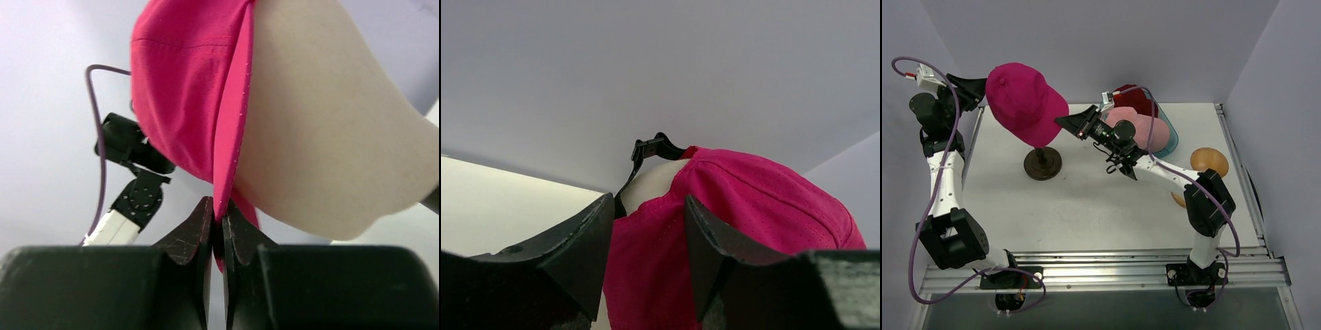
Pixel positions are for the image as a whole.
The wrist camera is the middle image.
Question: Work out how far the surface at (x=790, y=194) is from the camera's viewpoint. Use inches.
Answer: 6.5 in

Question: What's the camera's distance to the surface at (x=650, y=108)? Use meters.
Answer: 0.539 m

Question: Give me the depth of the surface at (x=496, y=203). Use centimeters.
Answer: 50.6 cm

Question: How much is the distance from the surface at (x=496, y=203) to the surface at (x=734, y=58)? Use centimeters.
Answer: 51.9 cm

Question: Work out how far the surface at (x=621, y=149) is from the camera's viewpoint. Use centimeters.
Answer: 61.7 cm

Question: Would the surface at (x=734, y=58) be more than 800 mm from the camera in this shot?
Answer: No

